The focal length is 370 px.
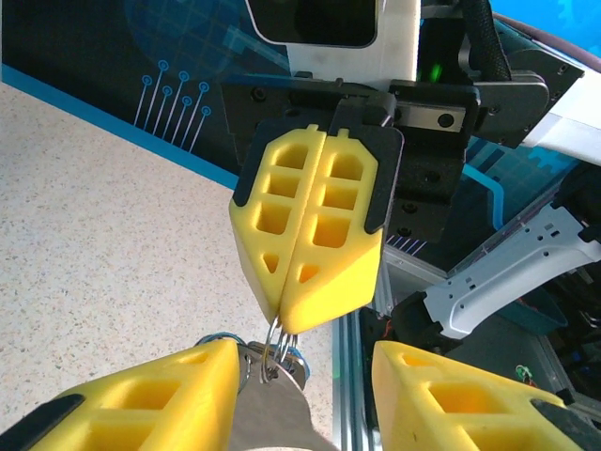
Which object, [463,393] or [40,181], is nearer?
[463,393]

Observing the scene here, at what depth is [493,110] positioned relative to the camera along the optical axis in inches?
8.08

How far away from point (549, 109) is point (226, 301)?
0.426 metres

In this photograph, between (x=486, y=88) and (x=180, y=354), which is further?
(x=486, y=88)

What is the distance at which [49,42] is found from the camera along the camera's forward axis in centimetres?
60.6

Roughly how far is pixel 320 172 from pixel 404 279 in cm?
70.1

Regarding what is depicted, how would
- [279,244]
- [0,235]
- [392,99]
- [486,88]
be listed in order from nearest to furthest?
[279,244] → [392,99] → [486,88] → [0,235]

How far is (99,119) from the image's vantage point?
65.4 cm

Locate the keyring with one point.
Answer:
(283, 340)

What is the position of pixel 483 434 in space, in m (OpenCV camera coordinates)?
(0.030, 0.034, 0.059)

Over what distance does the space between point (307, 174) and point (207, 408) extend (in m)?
0.075

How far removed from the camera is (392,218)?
0.169 m

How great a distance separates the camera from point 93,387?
2.64 inches

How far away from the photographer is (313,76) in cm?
15.3

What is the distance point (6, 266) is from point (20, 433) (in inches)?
17.56

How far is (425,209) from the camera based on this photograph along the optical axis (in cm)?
16.0

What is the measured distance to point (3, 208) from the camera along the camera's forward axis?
0.442 m

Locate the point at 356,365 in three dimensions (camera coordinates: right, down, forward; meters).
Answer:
(0.082, 0.206, 0.537)
